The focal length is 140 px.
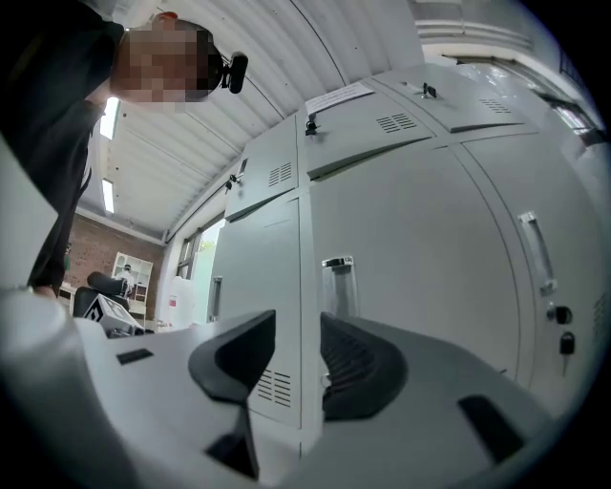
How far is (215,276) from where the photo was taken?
13.11 inches

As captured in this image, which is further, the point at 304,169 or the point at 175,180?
the point at 175,180

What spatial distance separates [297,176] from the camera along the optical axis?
0.318 meters

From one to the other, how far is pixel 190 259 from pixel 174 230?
1.179 meters

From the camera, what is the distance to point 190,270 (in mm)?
2334

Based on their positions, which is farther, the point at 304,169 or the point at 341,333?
the point at 304,169

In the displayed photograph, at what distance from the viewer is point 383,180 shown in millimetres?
199

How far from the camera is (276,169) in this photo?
37.0cm

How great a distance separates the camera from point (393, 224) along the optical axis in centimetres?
17.2

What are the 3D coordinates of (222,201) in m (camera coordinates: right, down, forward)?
(-1.217, -0.631, 2.035)

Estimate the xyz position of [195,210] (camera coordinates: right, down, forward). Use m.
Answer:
(-1.951, -0.591, 2.274)

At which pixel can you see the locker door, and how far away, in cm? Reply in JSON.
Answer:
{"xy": [420, 247], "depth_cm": 14.5}

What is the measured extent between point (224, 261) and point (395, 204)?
14.73 inches

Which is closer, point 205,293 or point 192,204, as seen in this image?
point 205,293

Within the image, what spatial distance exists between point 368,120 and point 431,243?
0.292 m

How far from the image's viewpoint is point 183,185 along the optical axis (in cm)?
192.6

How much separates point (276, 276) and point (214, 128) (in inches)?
76.95

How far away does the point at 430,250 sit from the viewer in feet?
0.453
